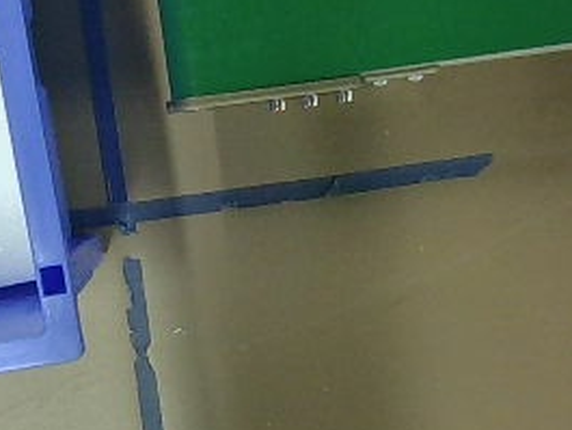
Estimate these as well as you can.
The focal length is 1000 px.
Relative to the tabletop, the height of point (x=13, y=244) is 35 millimetres.
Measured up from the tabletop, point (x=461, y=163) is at 0 millimetres.
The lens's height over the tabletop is 490 millimetres.
